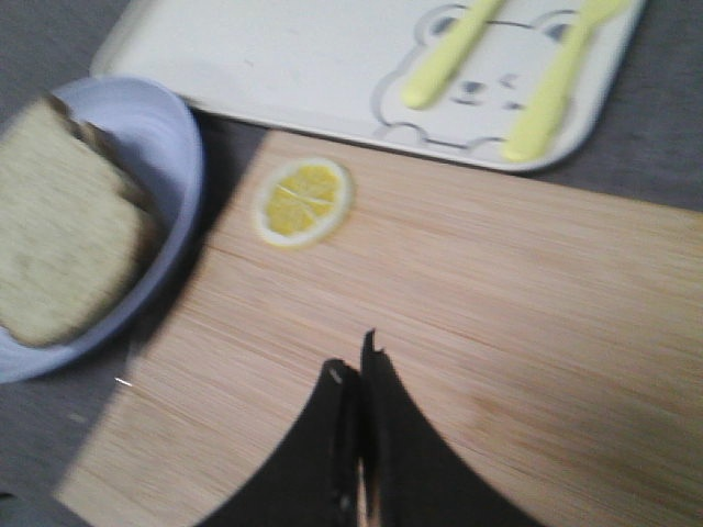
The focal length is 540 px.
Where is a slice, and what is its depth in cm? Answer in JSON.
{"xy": [303, 202], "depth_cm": 30.2}
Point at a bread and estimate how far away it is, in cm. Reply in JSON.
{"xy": [79, 233], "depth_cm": 32.5}
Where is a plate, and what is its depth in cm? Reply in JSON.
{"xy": [152, 126], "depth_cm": 38.2}
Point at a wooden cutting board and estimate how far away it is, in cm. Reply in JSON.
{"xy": [535, 307], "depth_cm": 24.4}
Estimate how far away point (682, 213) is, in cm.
23.7
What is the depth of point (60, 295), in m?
0.32
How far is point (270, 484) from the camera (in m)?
0.07
